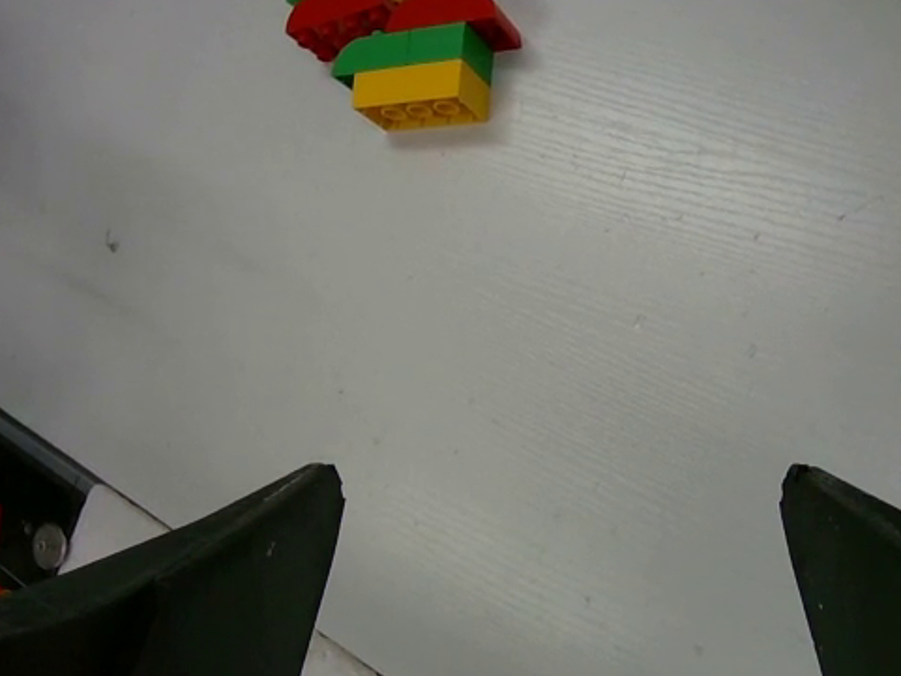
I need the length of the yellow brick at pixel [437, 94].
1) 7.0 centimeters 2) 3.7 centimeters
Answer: 1
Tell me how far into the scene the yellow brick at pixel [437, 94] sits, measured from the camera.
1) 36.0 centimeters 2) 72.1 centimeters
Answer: 1
